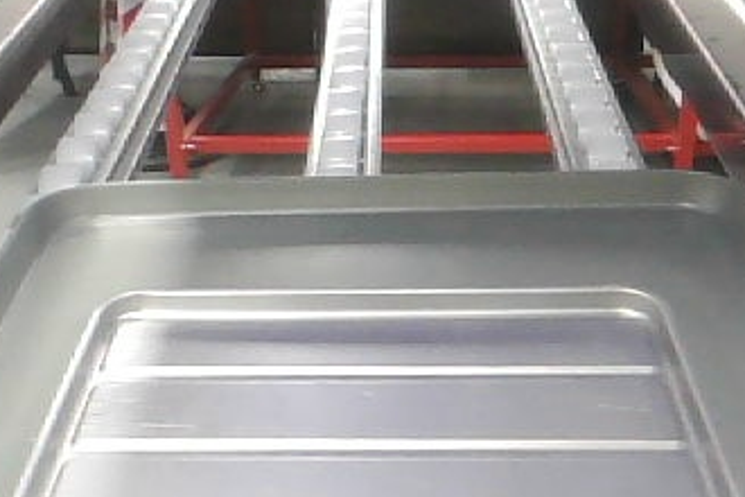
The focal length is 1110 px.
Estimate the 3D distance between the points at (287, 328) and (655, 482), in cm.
17.0
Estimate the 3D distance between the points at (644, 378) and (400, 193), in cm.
17.6
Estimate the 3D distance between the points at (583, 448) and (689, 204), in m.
0.198
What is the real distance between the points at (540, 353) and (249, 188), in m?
0.188
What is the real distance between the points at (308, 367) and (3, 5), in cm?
47.7
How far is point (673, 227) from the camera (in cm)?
52.9
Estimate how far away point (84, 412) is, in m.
0.412
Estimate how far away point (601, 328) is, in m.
0.452
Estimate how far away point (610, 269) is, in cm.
49.7
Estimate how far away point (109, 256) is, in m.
0.522
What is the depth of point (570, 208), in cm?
54.4
